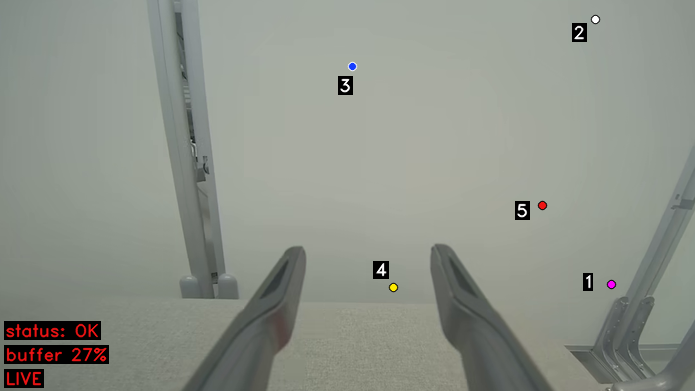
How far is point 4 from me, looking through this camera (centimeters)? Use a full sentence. Point 4 has a depth from the camera of 70.9 centimetres.
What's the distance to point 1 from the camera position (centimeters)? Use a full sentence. The z-distance from the camera to point 1 is 68.9 centimetres.
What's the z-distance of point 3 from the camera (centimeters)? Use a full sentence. Seen from the camera, point 3 lies at a depth of 58.1 centimetres.
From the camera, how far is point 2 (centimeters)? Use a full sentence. In this image, the depth of point 2 is roughly 54.1 centimetres.
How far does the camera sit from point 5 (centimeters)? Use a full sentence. The camera sees point 5 at a depth of 64.1 centimetres.
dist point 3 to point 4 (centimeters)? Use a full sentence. The actual distance between point 3 and point 4 is close to 47.3 centimetres.
